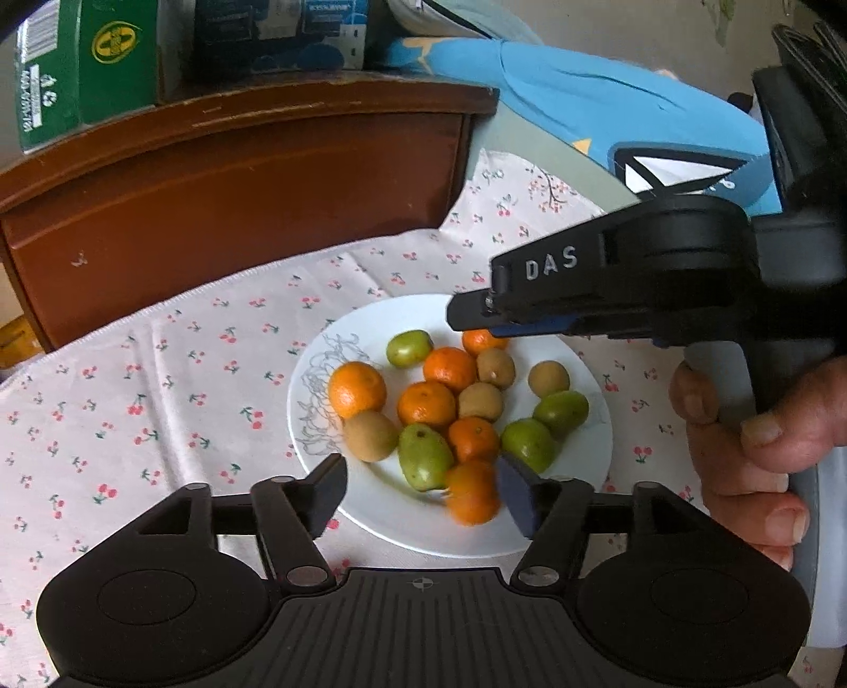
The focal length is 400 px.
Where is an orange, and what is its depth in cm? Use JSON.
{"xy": [357, 385], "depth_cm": 21.1}
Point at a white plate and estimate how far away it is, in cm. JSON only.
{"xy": [380, 500], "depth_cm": 18.7}
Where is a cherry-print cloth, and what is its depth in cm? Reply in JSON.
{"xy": [172, 395], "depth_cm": 22.2}
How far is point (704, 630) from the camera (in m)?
0.04
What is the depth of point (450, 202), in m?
0.41
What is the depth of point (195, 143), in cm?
21.5
